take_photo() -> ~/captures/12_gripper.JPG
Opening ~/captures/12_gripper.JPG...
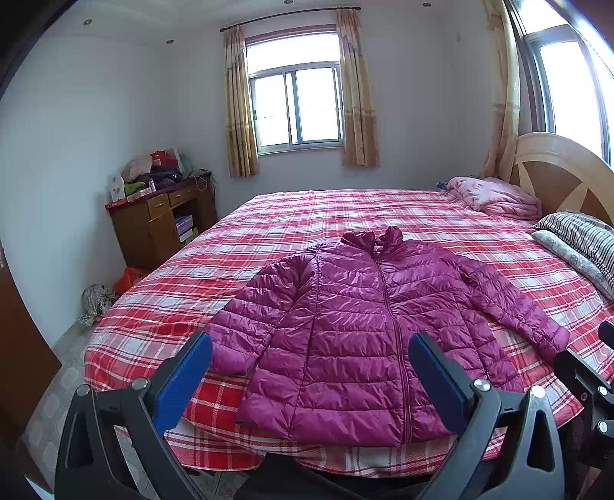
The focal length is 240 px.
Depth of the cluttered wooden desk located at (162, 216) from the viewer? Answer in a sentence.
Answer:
The depth is 1.71 m.
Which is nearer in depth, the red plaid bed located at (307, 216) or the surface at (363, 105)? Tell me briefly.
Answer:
Closer: the red plaid bed located at (307, 216)
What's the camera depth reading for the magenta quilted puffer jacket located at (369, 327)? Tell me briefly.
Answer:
0.39 m or so.
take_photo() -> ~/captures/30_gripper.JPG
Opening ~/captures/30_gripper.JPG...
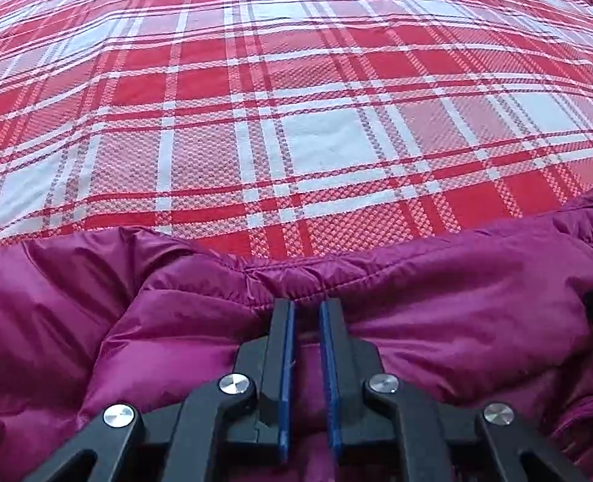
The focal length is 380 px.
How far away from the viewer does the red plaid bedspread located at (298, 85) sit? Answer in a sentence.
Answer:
That's 0.21 m.
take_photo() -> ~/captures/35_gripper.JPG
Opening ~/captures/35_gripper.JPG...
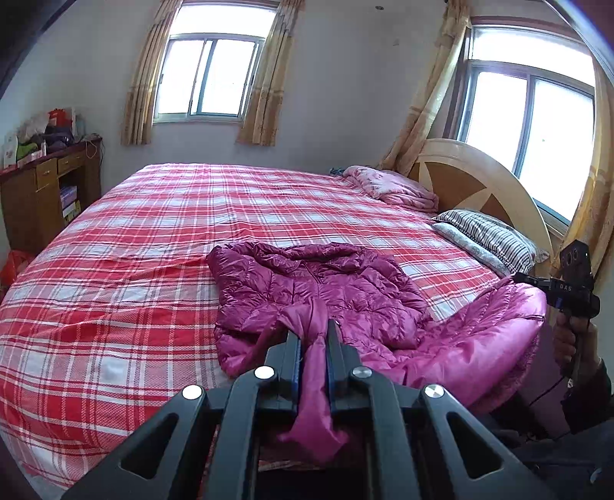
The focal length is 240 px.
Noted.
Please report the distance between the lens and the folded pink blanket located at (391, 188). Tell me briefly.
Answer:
Close to 1.29 m.
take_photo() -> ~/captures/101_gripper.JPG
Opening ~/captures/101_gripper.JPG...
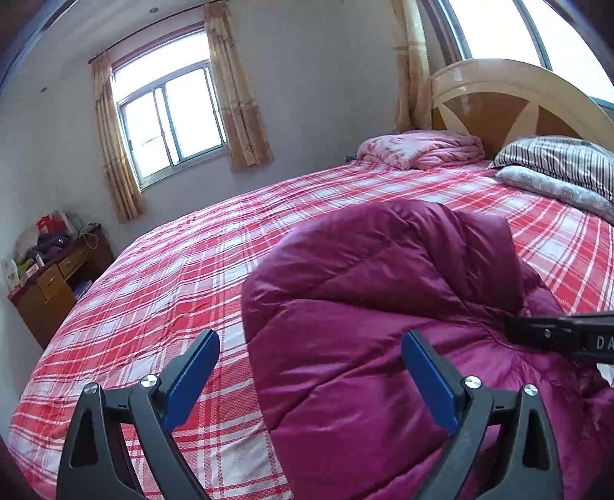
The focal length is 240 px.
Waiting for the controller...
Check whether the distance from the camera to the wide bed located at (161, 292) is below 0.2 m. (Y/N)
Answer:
N
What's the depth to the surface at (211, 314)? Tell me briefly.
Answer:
Somewhere near 0.33 m.
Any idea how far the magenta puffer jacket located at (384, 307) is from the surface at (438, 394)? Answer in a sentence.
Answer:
They're about 0.08 m apart.
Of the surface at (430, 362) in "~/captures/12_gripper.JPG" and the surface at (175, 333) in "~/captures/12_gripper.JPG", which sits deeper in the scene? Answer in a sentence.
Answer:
The farther one is the surface at (175, 333) in "~/captures/12_gripper.JPG".
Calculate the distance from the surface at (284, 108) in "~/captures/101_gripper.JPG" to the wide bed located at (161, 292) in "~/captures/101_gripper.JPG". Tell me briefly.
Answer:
Looks like 1.94 m.
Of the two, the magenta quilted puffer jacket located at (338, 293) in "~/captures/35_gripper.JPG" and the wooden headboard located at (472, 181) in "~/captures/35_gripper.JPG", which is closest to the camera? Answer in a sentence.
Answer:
Pretty sure it's the magenta quilted puffer jacket.
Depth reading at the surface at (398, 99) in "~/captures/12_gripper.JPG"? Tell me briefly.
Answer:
Maybe 1.83 m.
